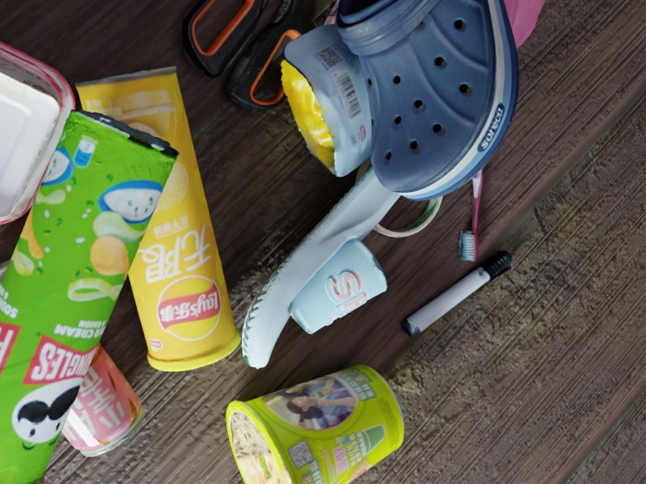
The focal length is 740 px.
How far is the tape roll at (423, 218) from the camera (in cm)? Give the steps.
Edges: (355, 178), (435, 217)
Physical size parallel to the image plane ≈ 7.9 cm
Size in the image = sqrt((435 - 355)^2 + (217 - 178)^2) = 89 px
Depth = focal length * physical size / size in the image = 740 * 7.9 / 89 = 65.7 cm
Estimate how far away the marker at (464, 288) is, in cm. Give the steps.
Edges: (404, 332), (511, 255)
Physical size parallel to the image plane ≈ 12.6 cm
Size in the image = sqrt((511 - 404)^2 + (332 - 255)^2) = 132 px
Depth = focal length * physical size / size in the image = 740 * 12.6 / 132 = 70.6 cm
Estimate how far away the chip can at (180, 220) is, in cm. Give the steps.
Edges: (124, 74), (195, 370)
Physical size parallel to the image plane ≈ 22.1 cm
Size in the image = sqrt((195 - 124)^2 + (370 - 74)^2) = 304 px
Depth = focal length * physical size / size in the image = 740 * 22.1 / 304 = 53.8 cm
